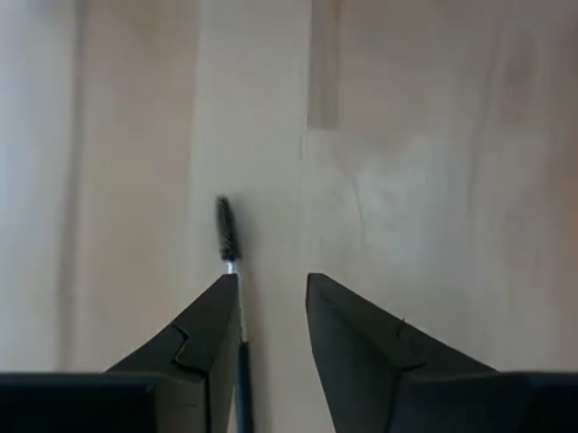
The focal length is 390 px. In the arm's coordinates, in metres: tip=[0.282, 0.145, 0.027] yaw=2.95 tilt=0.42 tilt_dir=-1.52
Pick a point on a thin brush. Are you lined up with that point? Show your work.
Thin brush: at (228, 231)
Where the gripper would land: (276, 276)
Gap right in the image ≈ -0.019 m
Gap up in the image ≈ 0.017 m
Image right, in the arm's axes = (cos(yaw), sin(yaw)) = (cos(2.95), sin(2.95)) = (-0.982, 0.190)
Image up, in the arm's axes = (-sin(yaw), cos(yaw)) = (-0.190, -0.982)
Move = gap right × image right + gap up × image up = -0.019 × (-0.982, 0.190) + 0.017 × (-0.190, -0.982) = (0.015, -0.020) m
Goal = tip + move = (0.282, 0.145) + (0.015, -0.020) = (0.297, 0.125) m
Distance to move = √(0.015² + (-0.020)²) = 0.025 m
Lined up (within 0.02 m)? 0.025 ≥ 0.02, so no
